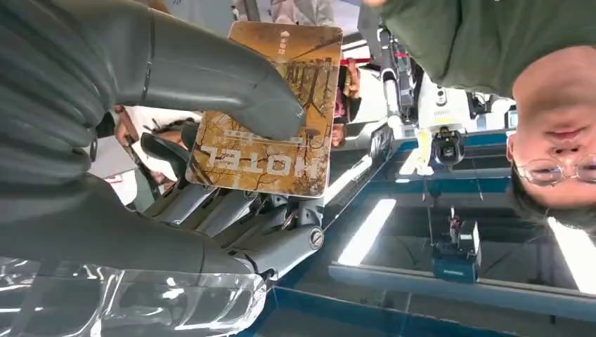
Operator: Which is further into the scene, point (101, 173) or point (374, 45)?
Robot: Point (374, 45)
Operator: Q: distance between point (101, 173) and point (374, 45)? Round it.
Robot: Around 3.3 metres
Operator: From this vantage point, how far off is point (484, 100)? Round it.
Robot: Around 1.8 metres
